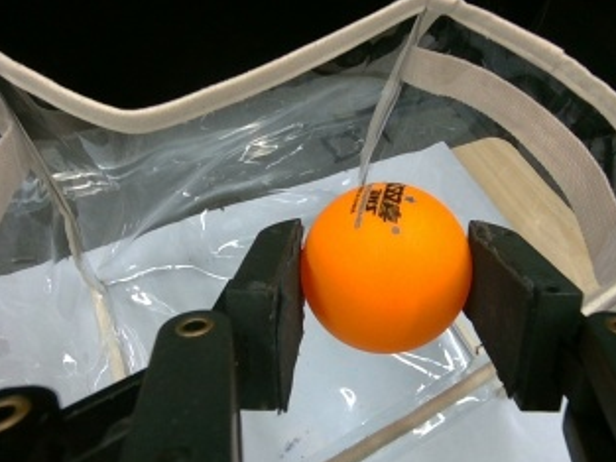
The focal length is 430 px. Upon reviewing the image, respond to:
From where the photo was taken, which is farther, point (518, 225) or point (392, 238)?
point (518, 225)

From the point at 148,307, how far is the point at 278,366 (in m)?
0.29

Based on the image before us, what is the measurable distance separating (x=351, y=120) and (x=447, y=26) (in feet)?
0.28

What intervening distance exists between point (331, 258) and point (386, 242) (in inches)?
0.42

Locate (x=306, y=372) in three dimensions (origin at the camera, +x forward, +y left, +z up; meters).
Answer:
(0.313, 0.001, -0.103)

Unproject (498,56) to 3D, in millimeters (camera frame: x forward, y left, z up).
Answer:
(224, -104, 96)

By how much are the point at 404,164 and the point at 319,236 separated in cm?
37.0

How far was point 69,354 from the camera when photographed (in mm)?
314

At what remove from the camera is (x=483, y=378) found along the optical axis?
108 mm

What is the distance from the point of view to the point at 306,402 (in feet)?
0.99

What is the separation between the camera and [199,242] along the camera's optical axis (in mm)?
363

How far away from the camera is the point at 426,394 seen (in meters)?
0.31

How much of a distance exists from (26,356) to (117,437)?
0.993 feet

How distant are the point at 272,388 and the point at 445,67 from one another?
23.0 centimetres

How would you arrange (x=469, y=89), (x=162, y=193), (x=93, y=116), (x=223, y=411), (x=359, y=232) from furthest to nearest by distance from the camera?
(x=162, y=193) > (x=469, y=89) > (x=93, y=116) > (x=359, y=232) > (x=223, y=411)

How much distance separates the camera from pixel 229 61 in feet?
1.92

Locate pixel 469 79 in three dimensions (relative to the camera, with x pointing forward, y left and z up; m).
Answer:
(0.245, -0.096, 0.090)

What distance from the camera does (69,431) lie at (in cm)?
6.3

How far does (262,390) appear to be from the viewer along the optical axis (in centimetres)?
7.3

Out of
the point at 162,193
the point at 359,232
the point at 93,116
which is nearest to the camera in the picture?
the point at 359,232

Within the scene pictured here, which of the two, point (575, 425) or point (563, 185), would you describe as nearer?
point (575, 425)

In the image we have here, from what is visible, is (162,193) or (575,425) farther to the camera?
(162,193)

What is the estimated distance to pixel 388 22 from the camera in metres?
0.20
